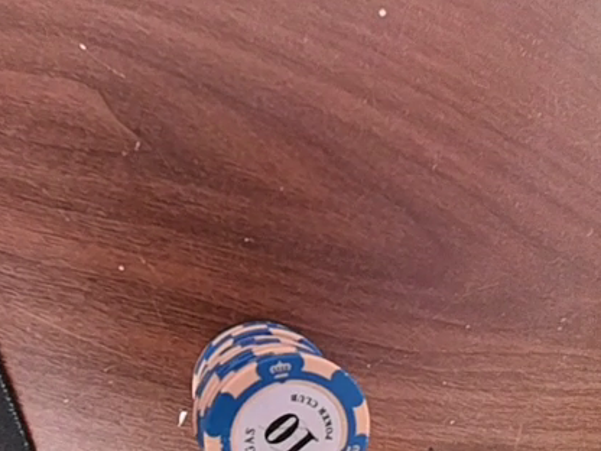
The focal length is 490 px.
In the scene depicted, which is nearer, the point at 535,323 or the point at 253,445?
the point at 253,445

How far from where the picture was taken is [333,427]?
0.11 metres

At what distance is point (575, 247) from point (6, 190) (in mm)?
209

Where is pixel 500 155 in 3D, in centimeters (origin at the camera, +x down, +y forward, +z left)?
(-2.6, 17.3, -7.5)

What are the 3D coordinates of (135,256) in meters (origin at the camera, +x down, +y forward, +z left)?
(0.009, 0.138, 0.048)

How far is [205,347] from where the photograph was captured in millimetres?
142

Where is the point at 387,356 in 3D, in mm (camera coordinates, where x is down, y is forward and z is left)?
(43, 157, -29)

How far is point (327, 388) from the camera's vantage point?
0.11 metres

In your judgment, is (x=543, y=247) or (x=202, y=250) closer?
(x=202, y=250)

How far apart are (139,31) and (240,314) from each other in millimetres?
94

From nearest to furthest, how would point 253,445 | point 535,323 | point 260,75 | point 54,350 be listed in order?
point 253,445
point 54,350
point 260,75
point 535,323

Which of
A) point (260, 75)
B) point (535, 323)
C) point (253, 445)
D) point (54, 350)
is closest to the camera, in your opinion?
point (253, 445)

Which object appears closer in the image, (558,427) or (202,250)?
(202,250)

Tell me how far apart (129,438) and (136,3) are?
0.452 feet

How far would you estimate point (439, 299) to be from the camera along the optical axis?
16.3 cm

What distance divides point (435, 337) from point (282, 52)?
4.25 inches

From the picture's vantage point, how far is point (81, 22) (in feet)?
0.45

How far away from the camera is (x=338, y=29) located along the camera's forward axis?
15.8cm

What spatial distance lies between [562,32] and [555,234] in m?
0.09

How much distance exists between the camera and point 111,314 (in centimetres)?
13.5

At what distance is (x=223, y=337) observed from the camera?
137mm

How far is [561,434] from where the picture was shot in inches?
6.98

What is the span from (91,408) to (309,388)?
2.82 inches
